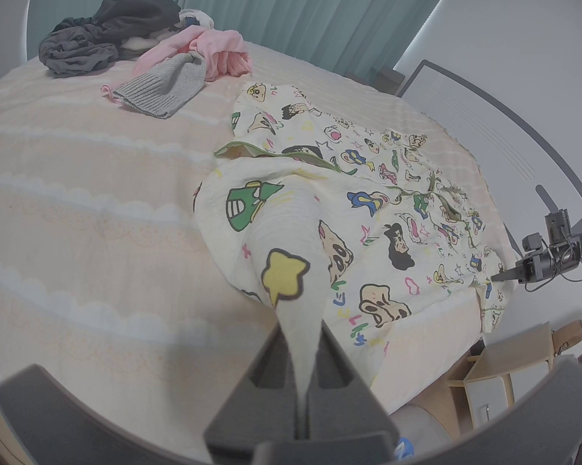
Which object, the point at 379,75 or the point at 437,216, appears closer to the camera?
the point at 437,216

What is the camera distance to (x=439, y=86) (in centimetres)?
83.4

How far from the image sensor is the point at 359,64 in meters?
1.23

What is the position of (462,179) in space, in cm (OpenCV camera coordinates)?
(57.7, -16.5, 48.8)

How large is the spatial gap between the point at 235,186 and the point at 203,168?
2.58 inches

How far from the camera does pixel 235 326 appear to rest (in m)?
0.11

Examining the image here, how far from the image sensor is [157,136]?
0.16 metres

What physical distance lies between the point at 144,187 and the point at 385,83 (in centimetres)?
184.9

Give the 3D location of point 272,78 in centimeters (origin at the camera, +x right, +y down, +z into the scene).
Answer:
(-5.5, -40.4, 41.3)

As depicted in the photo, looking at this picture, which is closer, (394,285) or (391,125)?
(394,285)

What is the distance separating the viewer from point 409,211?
22.5 centimetres

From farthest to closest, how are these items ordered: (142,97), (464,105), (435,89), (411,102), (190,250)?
(411,102), (435,89), (464,105), (142,97), (190,250)

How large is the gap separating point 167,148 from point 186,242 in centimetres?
10.8

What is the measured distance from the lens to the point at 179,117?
0.628ft

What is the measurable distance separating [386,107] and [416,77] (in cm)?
81.2

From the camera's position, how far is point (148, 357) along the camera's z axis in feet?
0.27

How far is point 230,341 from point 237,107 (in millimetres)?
274

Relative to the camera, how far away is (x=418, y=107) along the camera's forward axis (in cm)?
100.3

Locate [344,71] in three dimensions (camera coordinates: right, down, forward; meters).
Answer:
(0.451, -1.372, 1.270)

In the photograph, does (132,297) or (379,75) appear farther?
(379,75)

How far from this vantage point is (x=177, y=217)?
0.13m

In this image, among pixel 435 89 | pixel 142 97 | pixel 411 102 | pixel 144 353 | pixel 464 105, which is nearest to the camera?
pixel 144 353

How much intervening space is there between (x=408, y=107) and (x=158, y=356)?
113.1cm
